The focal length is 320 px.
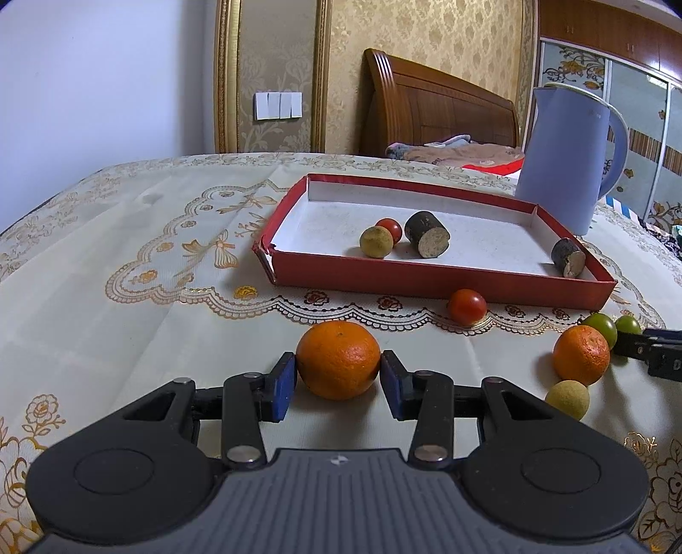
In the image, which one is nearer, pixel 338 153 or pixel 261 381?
pixel 261 381

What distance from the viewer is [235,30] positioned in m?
0.67

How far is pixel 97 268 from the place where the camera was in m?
0.24

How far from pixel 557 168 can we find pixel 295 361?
1.566ft

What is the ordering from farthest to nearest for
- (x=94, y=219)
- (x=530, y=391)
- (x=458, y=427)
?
(x=94, y=219), (x=530, y=391), (x=458, y=427)

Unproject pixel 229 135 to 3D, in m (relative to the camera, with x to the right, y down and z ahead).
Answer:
(-0.320, -0.436, 0.834)

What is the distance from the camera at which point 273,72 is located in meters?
0.83

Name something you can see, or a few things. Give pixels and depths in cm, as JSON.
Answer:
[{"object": "orange", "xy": [338, 360], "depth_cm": 13.8}, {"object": "red tomato", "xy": [467, 306], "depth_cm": 20.7}, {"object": "yellow-green ball", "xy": [376, 242], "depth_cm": 26.9}, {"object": "pale ball", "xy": [567, 399], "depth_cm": 13.6}, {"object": "red tray", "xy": [426, 279], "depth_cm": 22.4}]

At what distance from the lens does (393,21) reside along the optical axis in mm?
1055

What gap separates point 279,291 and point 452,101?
1692 mm

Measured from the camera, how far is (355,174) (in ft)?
1.72

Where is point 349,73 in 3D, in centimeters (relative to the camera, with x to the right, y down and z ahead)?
(4.5, -82.4, 106.0)

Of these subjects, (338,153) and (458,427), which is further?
(338,153)

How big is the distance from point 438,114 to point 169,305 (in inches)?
62.18

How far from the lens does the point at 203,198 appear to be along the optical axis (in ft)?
1.31

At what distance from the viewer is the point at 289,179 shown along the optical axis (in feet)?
1.53

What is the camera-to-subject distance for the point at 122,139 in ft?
2.24

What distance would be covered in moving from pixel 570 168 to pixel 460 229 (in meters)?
0.24
